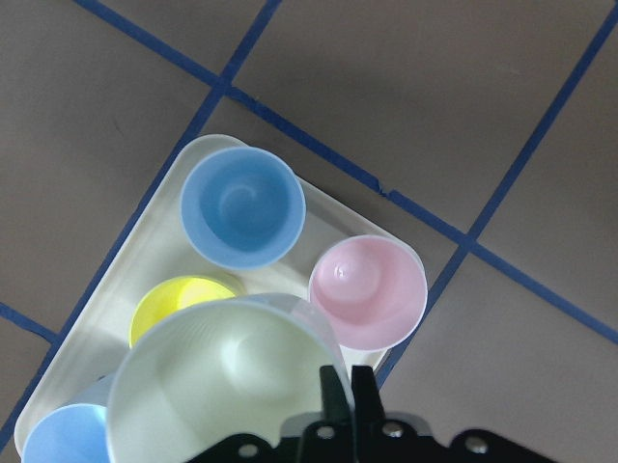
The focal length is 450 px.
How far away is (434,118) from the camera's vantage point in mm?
364

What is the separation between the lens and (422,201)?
36.9 cm

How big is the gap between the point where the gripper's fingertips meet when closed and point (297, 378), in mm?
63

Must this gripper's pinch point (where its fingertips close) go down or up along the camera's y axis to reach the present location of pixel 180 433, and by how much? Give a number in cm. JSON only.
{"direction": "down", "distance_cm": 2.4}

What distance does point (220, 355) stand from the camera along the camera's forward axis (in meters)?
0.214

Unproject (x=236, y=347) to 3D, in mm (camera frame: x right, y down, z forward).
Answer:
(-37, 56, 220)

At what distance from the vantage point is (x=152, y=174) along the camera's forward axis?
13.80 inches

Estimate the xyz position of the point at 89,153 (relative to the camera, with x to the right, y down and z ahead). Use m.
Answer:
(-0.172, -0.062, 0.346)

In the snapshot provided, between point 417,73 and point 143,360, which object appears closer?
point 143,360

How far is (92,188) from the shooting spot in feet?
1.143

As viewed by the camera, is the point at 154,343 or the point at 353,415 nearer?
the point at 353,415

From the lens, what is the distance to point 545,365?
38.7cm

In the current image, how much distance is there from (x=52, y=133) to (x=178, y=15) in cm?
13.2

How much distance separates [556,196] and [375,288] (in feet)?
0.573

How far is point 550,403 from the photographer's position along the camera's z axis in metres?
0.390

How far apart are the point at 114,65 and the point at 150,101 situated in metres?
0.038

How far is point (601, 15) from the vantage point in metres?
0.368

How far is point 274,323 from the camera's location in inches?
8.63

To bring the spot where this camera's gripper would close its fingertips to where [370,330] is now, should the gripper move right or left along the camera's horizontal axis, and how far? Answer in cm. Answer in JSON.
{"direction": "right", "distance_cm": 2.8}

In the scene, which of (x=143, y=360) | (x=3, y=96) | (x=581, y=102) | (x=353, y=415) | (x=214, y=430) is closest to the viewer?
(x=353, y=415)

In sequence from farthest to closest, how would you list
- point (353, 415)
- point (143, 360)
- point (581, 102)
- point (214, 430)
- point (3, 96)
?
1. point (581, 102)
2. point (3, 96)
3. point (214, 430)
4. point (143, 360)
5. point (353, 415)

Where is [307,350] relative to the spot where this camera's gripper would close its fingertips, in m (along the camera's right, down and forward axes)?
(-0.014, 0.000, 0.057)

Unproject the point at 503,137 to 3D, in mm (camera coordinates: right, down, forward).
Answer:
(158, -79, 370)

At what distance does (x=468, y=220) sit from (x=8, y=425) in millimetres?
409

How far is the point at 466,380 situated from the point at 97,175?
347 millimetres

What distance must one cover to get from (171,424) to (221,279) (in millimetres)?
178
